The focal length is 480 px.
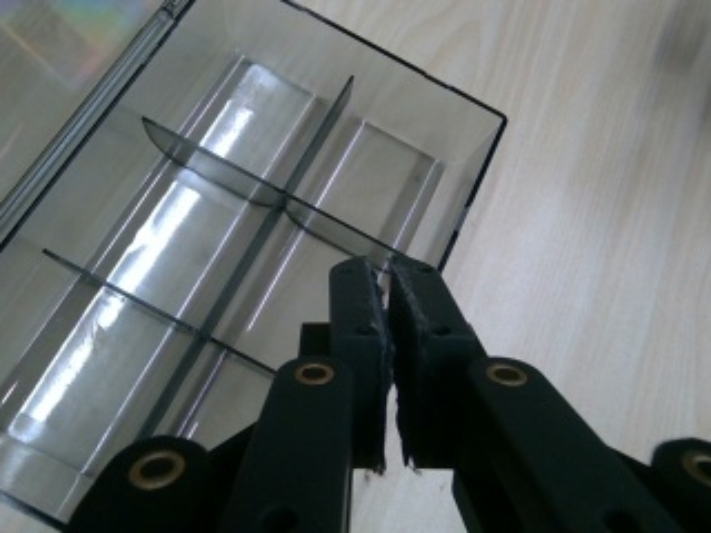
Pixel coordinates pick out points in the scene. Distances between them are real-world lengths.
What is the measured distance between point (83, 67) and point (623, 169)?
0.263 meters

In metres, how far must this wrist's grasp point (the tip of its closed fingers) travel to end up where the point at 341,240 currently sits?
0.087

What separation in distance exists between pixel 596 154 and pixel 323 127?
14.3cm

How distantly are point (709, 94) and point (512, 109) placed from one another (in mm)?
124

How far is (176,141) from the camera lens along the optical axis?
183 mm

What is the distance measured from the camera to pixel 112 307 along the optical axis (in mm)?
181

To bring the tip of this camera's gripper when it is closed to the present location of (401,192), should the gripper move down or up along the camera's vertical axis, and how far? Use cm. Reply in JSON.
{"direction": "up", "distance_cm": 4.0}

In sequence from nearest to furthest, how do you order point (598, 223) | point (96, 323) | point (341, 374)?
point (341, 374), point (96, 323), point (598, 223)

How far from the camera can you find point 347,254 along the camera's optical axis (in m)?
0.206

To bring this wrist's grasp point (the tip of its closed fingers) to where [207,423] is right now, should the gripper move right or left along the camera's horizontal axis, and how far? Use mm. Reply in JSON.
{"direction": "left", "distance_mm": 61}

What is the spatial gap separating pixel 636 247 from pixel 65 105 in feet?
0.885

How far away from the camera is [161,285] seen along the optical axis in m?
0.187

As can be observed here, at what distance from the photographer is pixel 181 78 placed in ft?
0.673

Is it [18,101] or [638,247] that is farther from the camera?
[638,247]

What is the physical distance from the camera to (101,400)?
0.563 feet

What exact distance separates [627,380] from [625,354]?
0.012 metres

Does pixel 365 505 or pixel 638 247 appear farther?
pixel 638 247

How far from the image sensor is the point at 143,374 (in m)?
0.177

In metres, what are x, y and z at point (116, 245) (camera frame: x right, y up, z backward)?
(-0.095, 0.008, -0.187)

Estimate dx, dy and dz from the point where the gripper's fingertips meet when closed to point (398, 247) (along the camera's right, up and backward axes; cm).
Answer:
(1.3, 1.5, -9.9)

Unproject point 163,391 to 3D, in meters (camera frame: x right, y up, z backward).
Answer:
(-0.072, -0.047, -0.177)

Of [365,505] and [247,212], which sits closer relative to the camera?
[365,505]

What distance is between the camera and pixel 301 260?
0.659ft

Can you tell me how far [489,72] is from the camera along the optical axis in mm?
252

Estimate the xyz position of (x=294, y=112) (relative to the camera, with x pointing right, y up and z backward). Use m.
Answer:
(-0.028, 0.071, -0.219)

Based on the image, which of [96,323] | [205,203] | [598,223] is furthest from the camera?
[598,223]
